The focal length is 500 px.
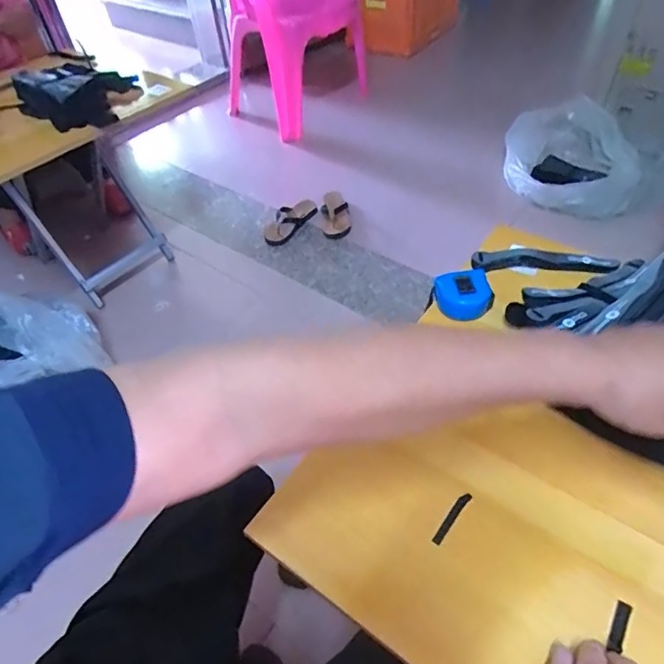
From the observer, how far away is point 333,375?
0.279 meters

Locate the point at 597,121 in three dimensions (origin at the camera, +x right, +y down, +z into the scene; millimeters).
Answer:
(957, -760, 1792)

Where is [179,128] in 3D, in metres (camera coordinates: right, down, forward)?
(-0.767, -1.023, 2.501)

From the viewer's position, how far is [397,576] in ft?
1.502

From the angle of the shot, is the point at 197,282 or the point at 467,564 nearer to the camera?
the point at 467,564

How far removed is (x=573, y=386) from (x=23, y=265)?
1699mm

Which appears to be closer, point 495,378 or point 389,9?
point 495,378

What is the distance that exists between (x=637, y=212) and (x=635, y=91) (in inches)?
18.59

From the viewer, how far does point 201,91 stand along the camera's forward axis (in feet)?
8.623

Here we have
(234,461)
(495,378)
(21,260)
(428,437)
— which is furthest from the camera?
(21,260)

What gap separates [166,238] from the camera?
5.113ft

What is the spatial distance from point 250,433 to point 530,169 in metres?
1.700

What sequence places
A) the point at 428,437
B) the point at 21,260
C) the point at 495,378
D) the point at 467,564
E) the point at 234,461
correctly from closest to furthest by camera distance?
1. the point at 234,461
2. the point at 495,378
3. the point at 467,564
4. the point at 428,437
5. the point at 21,260

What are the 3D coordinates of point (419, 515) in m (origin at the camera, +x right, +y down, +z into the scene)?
(0.085, 0.179, 0.485)

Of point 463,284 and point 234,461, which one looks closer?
point 234,461

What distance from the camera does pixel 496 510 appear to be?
48.5cm

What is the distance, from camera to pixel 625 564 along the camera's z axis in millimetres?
447

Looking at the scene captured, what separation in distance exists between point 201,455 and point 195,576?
341 mm

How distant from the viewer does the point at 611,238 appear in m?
1.553

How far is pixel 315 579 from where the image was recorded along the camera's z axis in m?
0.462

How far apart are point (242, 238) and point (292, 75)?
31.72 inches

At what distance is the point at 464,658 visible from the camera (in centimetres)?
41.2

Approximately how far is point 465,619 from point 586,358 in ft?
0.867
